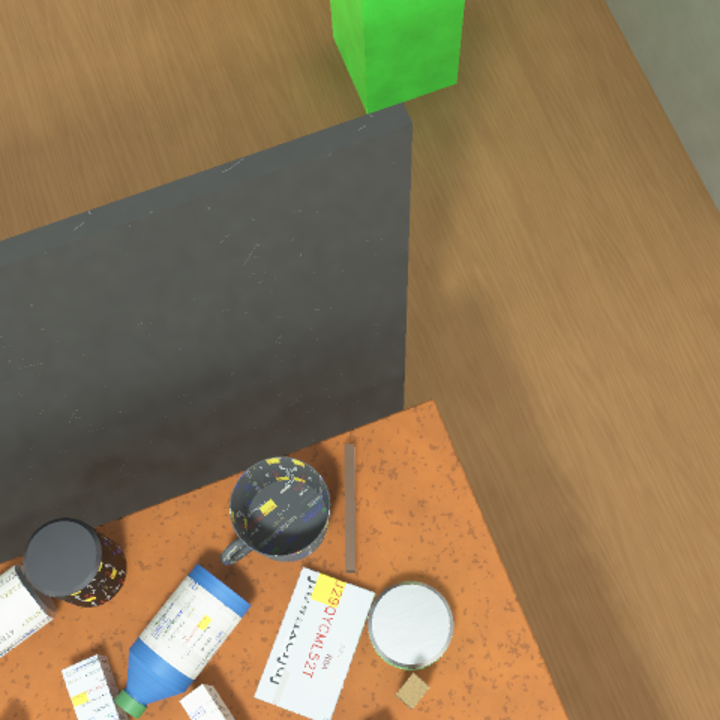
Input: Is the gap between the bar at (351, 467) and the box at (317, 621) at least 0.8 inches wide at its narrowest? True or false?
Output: false
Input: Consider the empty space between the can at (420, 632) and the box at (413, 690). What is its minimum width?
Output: 0.2 inches
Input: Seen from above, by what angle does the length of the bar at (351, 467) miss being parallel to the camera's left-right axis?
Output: 89 degrees
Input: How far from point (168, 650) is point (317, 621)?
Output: 5.9 inches
